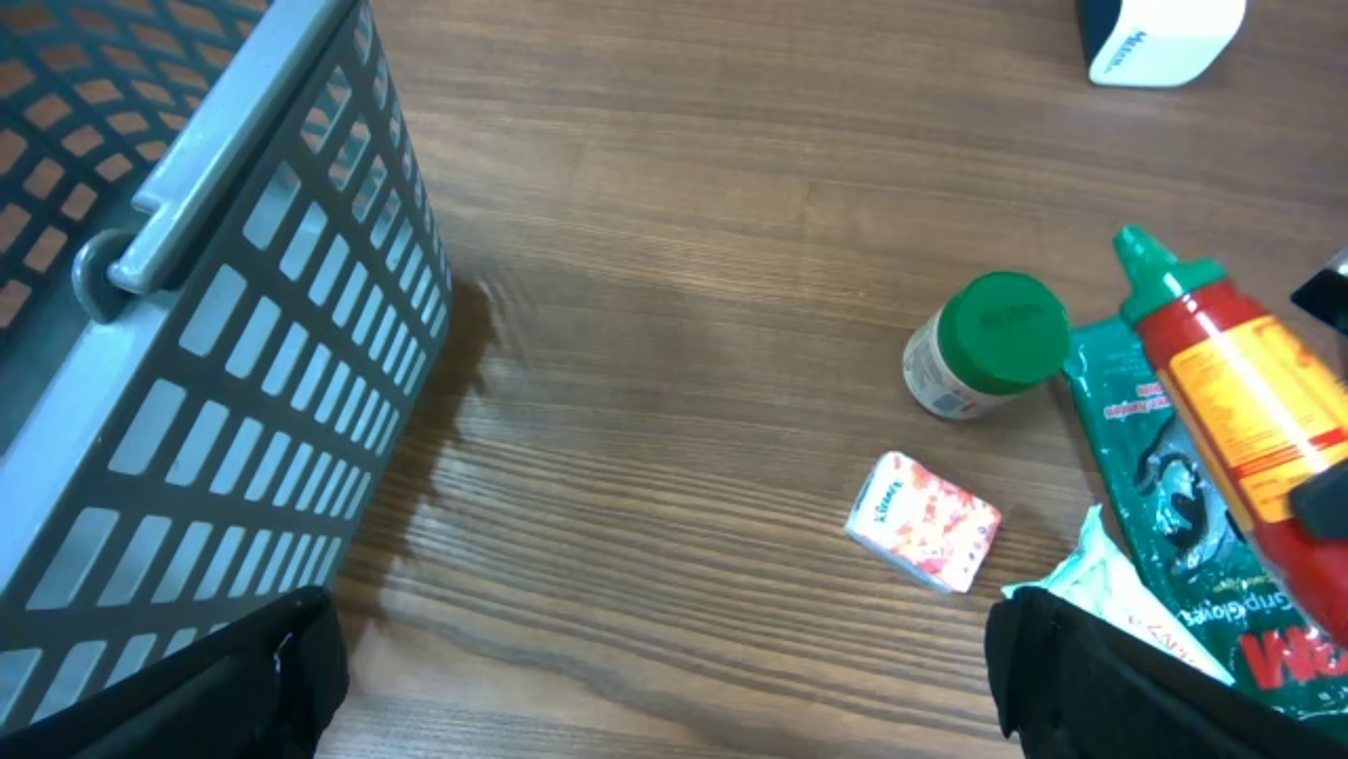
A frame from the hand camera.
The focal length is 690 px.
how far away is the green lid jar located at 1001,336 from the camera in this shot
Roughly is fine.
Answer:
~37 cm
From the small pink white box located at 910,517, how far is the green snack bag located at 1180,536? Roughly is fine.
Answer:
~17 cm
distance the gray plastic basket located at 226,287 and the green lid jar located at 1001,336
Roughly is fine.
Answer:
~35 cm
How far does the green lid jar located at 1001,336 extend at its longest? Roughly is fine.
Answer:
~10 cm
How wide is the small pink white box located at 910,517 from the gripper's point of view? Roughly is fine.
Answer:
~8 cm
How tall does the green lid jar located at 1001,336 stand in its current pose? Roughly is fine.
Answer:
~8 cm
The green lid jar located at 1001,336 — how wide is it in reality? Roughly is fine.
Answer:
~6 cm
